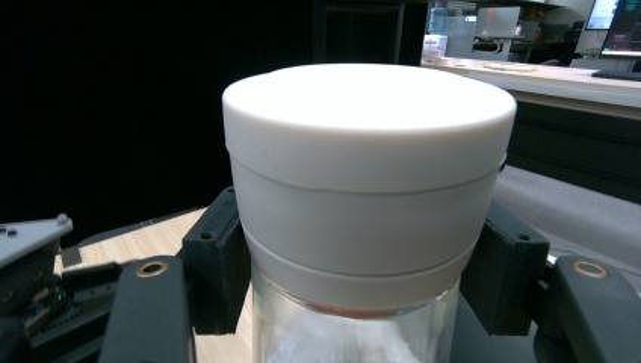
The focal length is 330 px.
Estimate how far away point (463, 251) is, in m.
0.064
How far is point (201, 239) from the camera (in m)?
0.070
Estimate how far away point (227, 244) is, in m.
0.072
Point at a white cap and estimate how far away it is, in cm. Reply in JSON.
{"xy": [368, 142], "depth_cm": 4.6}
